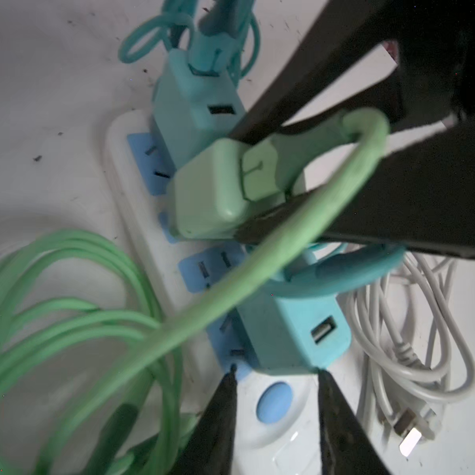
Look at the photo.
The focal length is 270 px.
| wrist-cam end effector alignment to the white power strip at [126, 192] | 3 inches left, 2 inches up |
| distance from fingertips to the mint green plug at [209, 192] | 3 inches |
